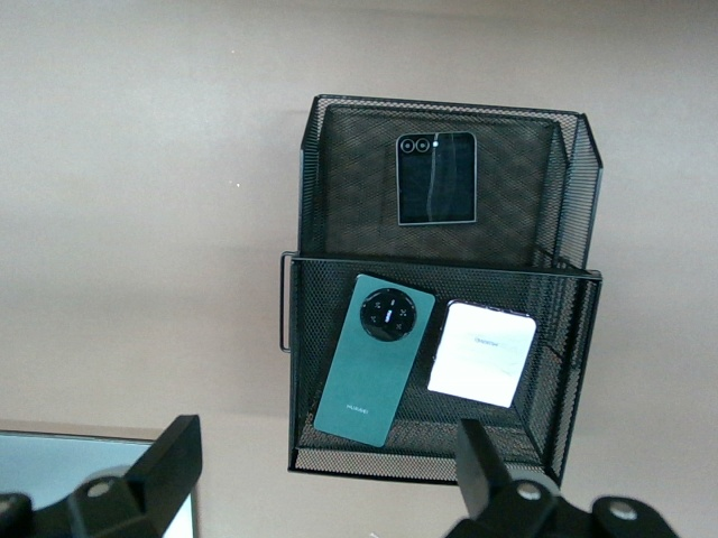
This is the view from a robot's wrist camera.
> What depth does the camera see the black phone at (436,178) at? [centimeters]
47.3 centimeters.
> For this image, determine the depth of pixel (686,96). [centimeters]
44.6 centimeters.
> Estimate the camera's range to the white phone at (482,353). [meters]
0.368 meters.
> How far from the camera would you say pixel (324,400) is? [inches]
15.2 inches.
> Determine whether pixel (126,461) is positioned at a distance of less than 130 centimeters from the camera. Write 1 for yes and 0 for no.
1
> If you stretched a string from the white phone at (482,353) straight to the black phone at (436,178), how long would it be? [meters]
0.201 meters.
